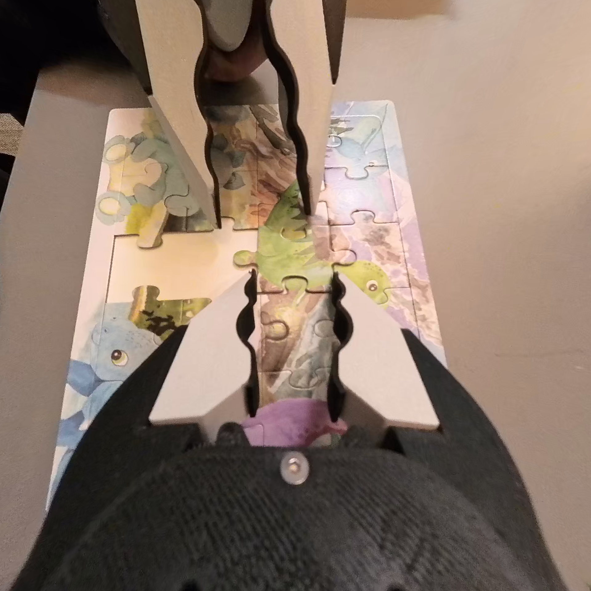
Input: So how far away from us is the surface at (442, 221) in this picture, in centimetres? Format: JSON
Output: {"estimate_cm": 17.0}
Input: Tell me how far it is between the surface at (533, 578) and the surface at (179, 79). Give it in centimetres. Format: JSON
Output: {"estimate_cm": 18.3}
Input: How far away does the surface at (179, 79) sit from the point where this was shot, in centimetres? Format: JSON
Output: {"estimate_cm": 11.1}
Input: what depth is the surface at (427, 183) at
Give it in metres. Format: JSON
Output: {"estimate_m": 0.177}
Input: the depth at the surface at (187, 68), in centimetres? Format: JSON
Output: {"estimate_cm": 11.1}
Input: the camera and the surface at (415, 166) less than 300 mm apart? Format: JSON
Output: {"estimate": true}
